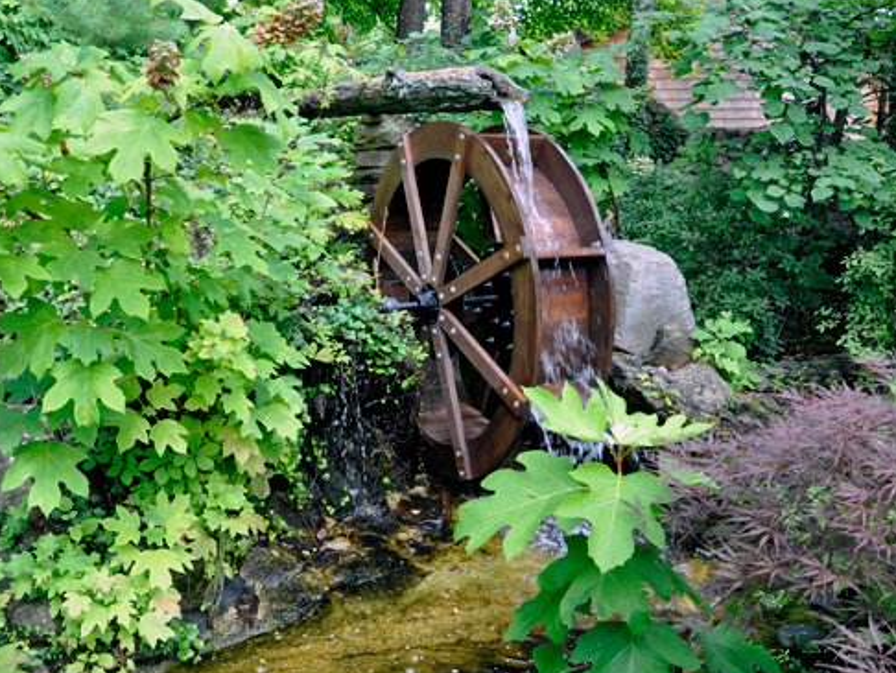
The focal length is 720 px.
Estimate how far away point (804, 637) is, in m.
2.213
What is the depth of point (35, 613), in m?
2.711
